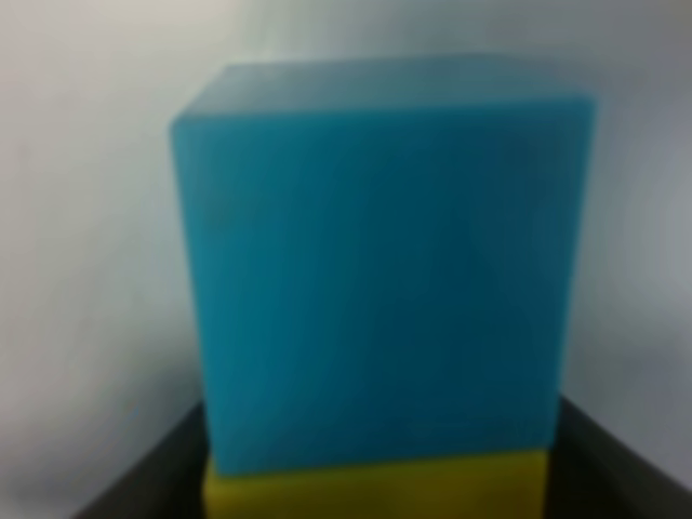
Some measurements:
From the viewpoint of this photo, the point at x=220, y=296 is 8cm away.
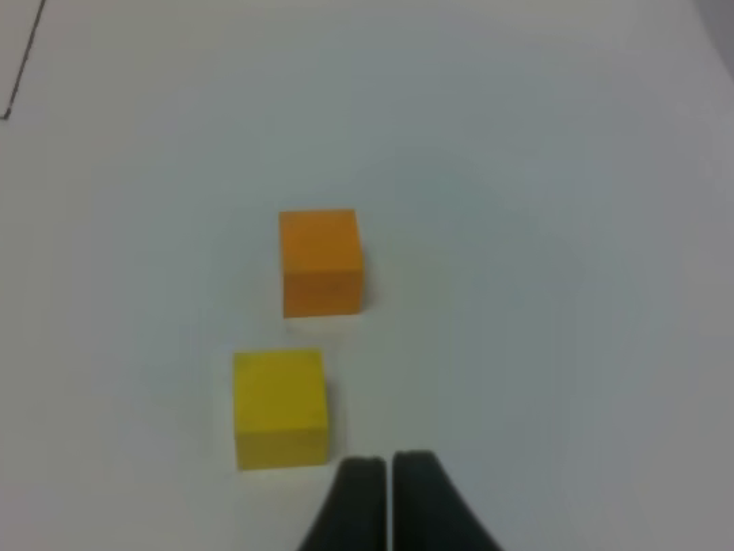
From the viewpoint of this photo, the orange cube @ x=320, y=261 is 41cm away.
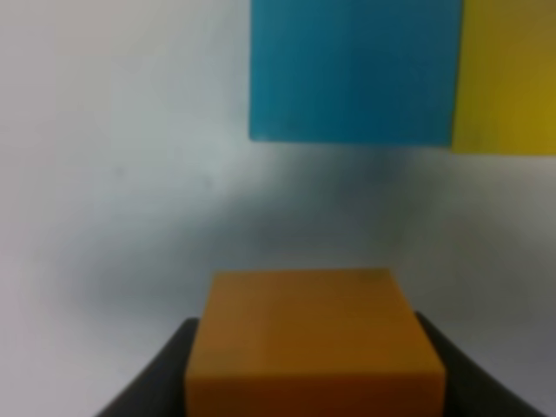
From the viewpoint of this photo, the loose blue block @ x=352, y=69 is 10cm away.
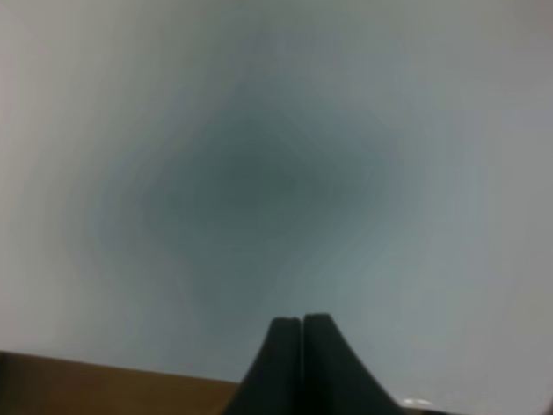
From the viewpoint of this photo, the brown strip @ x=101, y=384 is 25cm away.
